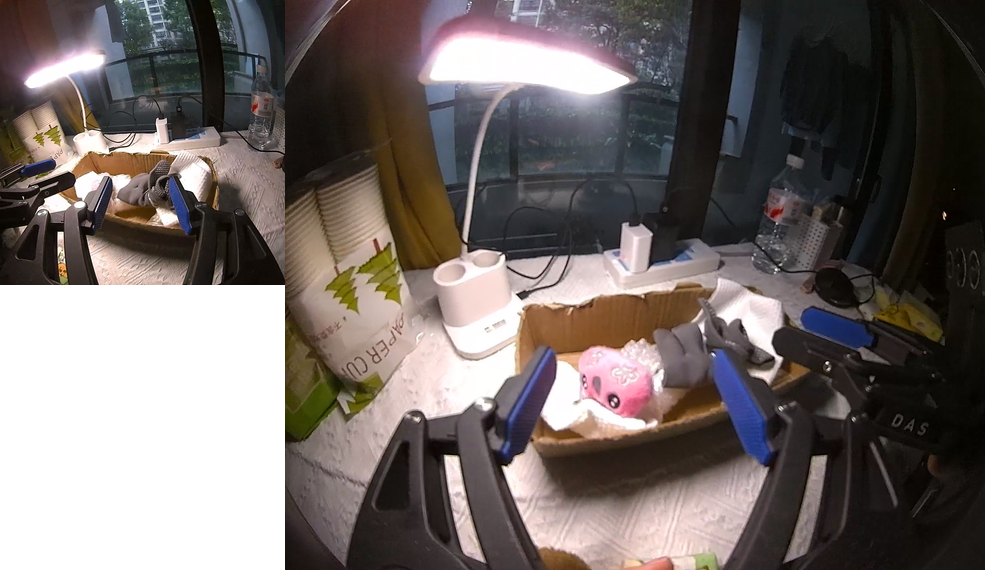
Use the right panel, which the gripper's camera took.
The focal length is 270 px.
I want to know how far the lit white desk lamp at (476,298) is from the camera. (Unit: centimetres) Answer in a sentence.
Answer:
Looking through the camera, the lit white desk lamp at (476,298) is about 26.0 cm away.
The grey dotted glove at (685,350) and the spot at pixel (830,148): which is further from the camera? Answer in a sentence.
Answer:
Measured from the camera, the farther of the grey dotted glove at (685,350) and the spot at pixel (830,148) is the spot at pixel (830,148).
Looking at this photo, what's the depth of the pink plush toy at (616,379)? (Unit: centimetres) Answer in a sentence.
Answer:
Looking through the camera, the pink plush toy at (616,379) is about 18.6 cm away.
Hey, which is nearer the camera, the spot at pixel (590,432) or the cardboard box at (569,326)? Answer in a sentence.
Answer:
Depth-wise, of the spot at pixel (590,432) and the cardboard box at (569,326), the nearer is the spot at pixel (590,432).
